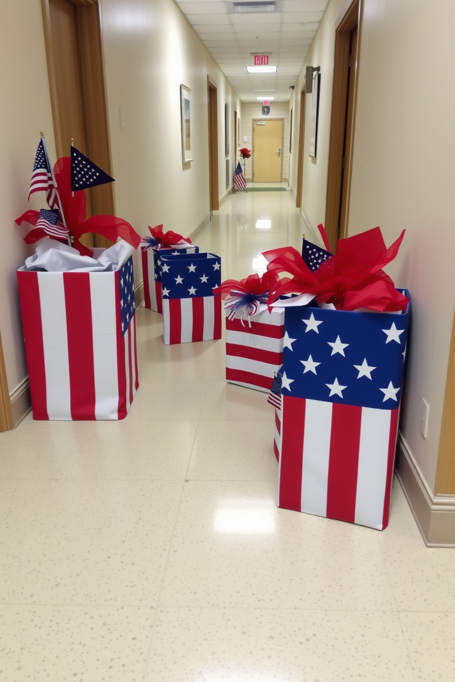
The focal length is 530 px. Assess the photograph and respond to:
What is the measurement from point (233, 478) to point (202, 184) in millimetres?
7663

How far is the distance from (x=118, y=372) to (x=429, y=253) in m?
1.51

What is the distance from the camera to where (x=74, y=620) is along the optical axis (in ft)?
4.82

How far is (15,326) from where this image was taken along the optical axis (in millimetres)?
2604

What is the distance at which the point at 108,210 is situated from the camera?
13.0ft

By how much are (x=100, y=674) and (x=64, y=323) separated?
1567 millimetres

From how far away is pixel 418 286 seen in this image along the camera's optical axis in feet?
6.22

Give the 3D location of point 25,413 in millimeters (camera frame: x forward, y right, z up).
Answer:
(2668, -1014, -365)

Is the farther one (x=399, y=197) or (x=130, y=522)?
(x=399, y=197)

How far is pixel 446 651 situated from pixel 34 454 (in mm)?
1723

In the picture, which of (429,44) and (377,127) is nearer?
(429,44)

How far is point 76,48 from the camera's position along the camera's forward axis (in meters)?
3.63

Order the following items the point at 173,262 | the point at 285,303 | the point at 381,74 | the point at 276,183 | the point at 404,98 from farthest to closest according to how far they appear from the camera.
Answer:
the point at 276,183, the point at 173,262, the point at 381,74, the point at 404,98, the point at 285,303

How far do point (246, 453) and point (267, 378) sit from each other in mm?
672

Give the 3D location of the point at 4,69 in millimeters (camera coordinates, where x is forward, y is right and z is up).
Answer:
(2398, -1007, 1224)

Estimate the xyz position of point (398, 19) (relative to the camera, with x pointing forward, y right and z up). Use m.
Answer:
(2.35, 0.76, 1.42)

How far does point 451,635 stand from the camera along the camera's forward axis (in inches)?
55.8

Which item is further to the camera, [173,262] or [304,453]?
[173,262]

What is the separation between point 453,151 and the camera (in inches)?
62.3

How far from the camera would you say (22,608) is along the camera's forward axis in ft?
4.96

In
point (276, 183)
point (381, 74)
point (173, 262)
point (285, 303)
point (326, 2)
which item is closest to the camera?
point (285, 303)

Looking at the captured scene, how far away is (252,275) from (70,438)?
4.01 feet

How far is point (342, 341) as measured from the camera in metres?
1.67
